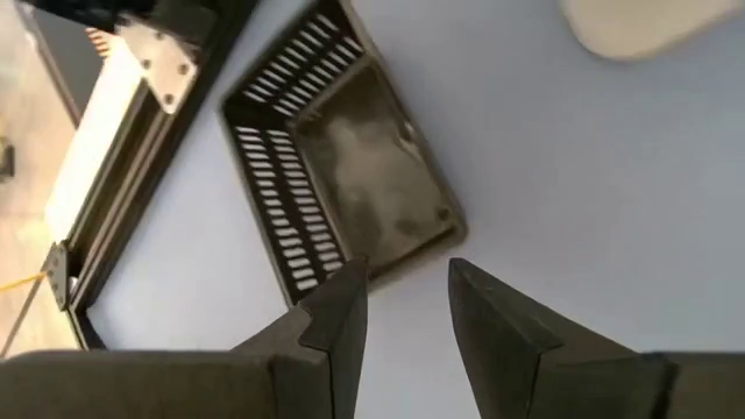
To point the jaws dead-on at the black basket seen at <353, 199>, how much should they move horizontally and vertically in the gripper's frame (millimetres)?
left by 25 mm, down by 21 mm

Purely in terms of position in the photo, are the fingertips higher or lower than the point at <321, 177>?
lower

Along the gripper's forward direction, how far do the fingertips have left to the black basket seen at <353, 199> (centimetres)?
roughly 14 cm

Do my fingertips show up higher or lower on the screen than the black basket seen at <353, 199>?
lower

